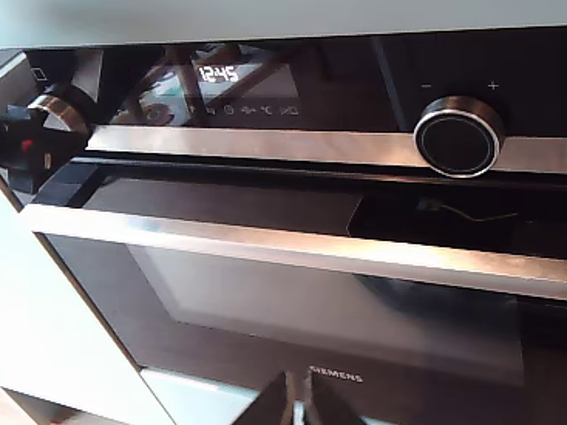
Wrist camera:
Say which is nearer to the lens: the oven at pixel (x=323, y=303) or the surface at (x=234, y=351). The oven at pixel (x=323, y=303), I think.
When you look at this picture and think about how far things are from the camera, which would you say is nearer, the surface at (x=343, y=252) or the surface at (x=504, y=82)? Going with the surface at (x=504, y=82).
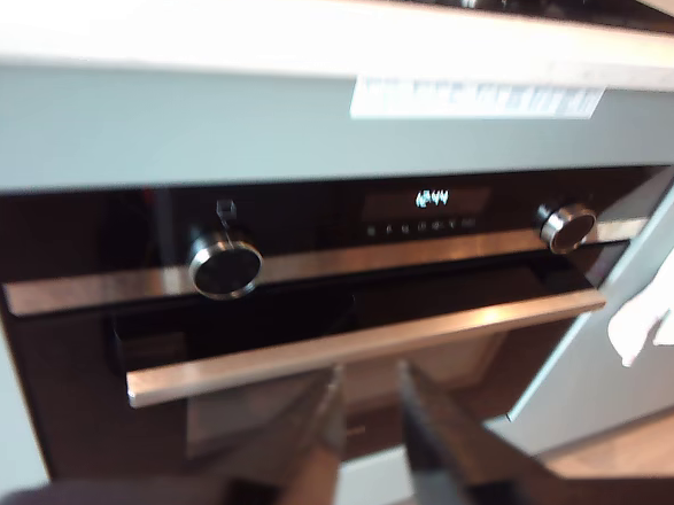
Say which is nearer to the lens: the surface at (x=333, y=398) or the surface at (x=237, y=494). The surface at (x=237, y=494), I think.
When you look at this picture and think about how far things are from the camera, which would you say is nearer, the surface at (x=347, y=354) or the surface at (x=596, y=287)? Going with the surface at (x=347, y=354).
